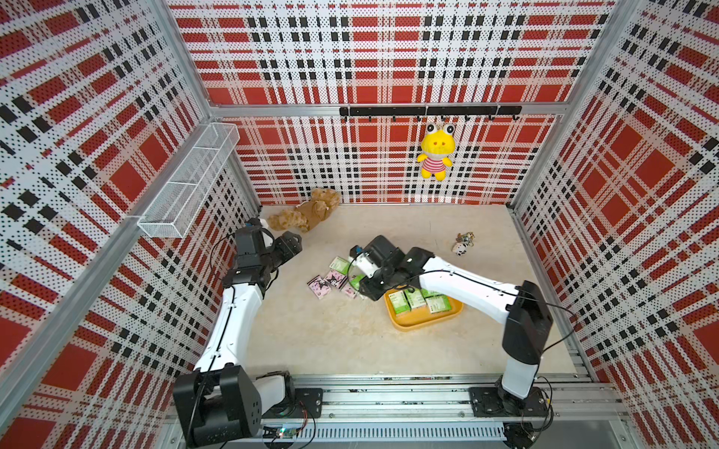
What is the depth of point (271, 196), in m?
1.25
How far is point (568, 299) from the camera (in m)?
0.96
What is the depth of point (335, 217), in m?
1.20
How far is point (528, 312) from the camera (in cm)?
51.5
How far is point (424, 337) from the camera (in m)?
0.88
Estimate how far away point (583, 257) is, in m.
0.89
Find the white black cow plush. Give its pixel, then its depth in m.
(459, 249), 1.061 m
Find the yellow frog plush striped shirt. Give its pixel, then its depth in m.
(439, 143), 0.925 m
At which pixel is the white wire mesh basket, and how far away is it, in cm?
(169, 215), 69.4 cm
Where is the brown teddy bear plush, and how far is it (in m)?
(304, 216), 1.074 m
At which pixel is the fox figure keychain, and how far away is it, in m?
(468, 237), 1.103 m
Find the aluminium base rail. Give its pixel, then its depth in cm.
(372, 407), 74.6 cm
